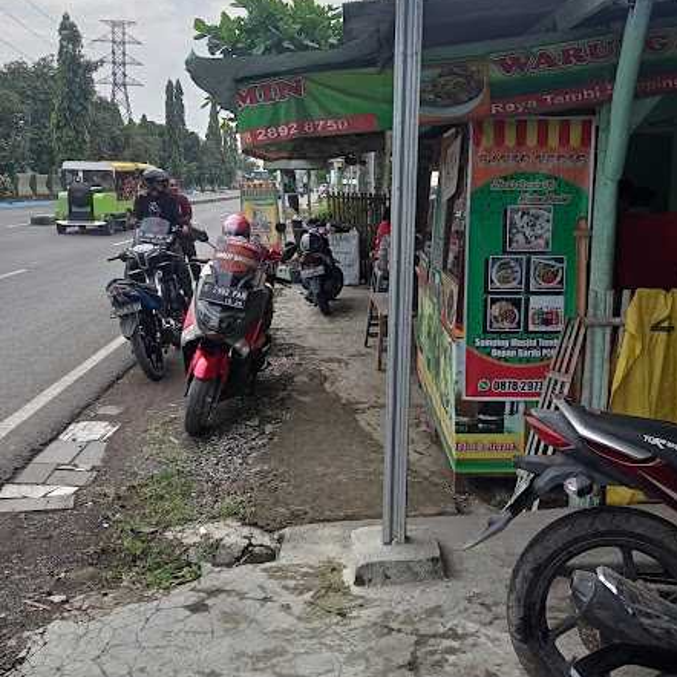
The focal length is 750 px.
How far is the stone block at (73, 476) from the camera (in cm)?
475.8
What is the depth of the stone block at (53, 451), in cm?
515.2
